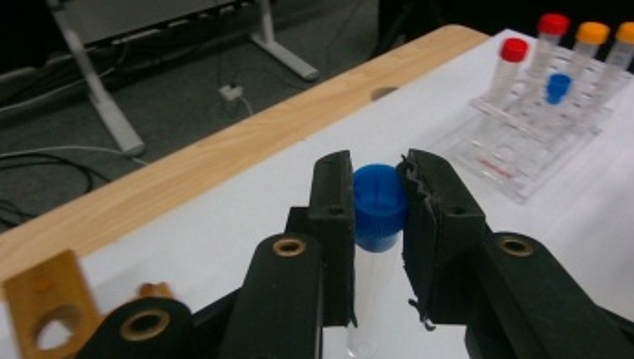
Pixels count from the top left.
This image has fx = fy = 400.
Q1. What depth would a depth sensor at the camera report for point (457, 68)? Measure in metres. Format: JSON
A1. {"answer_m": 0.518}

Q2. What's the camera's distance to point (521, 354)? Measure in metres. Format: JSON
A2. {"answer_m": 0.053}

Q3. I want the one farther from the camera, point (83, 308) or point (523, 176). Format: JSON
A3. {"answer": "point (523, 176)"}

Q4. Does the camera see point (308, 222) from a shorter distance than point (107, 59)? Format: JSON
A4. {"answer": true}

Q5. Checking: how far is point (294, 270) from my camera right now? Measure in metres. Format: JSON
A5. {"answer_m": 0.066}

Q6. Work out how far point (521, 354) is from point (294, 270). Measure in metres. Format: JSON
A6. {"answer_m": 0.035}

